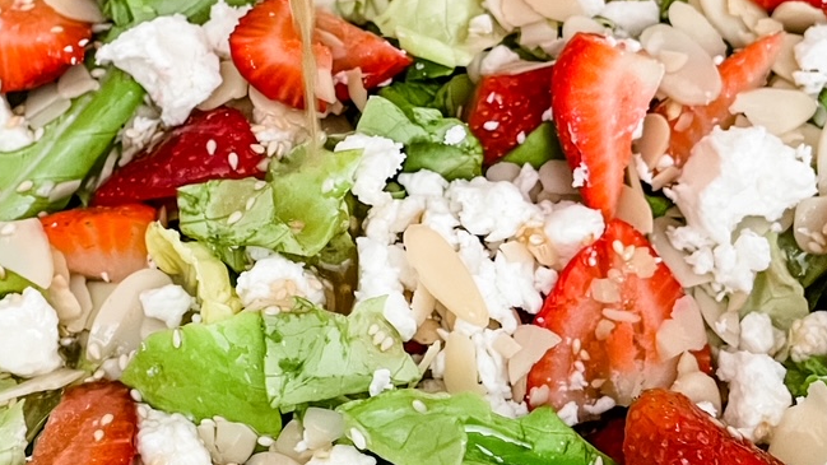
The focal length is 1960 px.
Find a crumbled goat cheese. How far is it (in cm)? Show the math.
Pixel: (735, 198)
Endpoints: (702, 274), (769, 133)
Span in the image = √((769 - 702)² + (274 - 133)²) = 156 px
Actual span ≈ 2.6 cm
Distance = focal length × actual span / span in the image = 1960 × 2.6 / 156 = 32.7 cm
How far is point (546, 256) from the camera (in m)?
0.325
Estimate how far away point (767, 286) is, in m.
0.332
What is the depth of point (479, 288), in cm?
31.9
